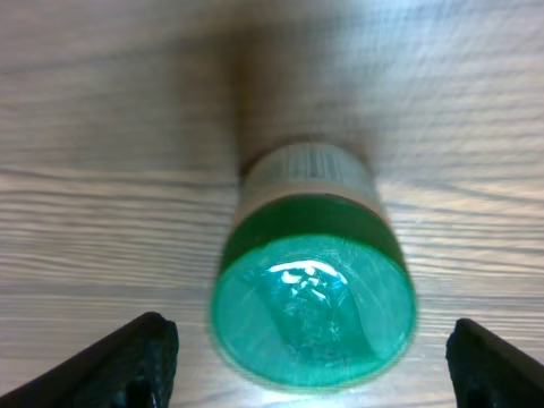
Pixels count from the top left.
Distance of the surface at (129, 23) relative to the surface at (244, 212)? No need to be exact.
10 cm
How far is the surface at (156, 87) from the surface at (336, 314)? No need to be exact.
13 cm
camera to the surface at (336, 314) distance pls
No need to be exact.
11 cm
Is the surface at (401, 347) out past 26 cm from the camera?
No
Tell which is farther away: the surface at (129, 23) or the surface at (510, 331).
The surface at (510, 331)
Is the surface at (422, 289) at a shallower depth than the surface at (156, 87)?
No
